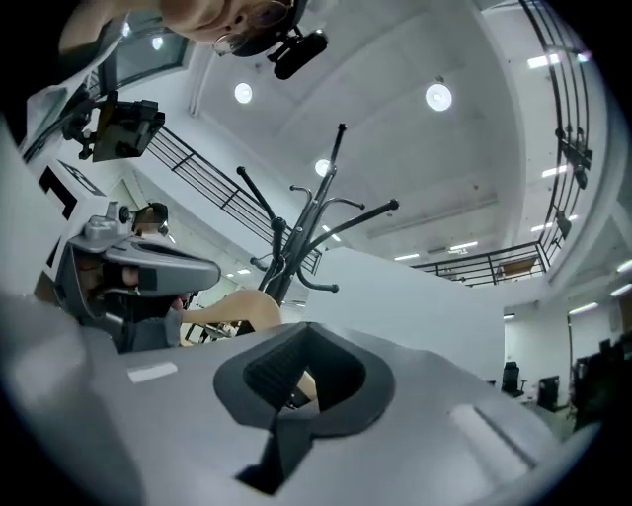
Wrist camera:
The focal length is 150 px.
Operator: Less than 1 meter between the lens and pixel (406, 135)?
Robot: no
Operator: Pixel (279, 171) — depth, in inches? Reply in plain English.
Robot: The depth of pixel (279, 171) is 168.7 inches.
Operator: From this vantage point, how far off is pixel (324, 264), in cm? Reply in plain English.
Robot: Along the camera's viewing axis, pixel (324, 264) is 400.2 centimeters out.
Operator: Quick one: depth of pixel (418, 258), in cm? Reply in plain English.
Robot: The range from the camera to pixel (418, 258) is 572.5 centimeters.
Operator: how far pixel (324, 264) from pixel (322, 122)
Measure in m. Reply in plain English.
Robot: The 3D distance between pixel (324, 264) and pixel (322, 122) comes to 3.849 meters.
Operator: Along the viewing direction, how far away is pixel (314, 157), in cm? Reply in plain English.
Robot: Along the camera's viewing axis, pixel (314, 157) is 408.8 centimeters out.
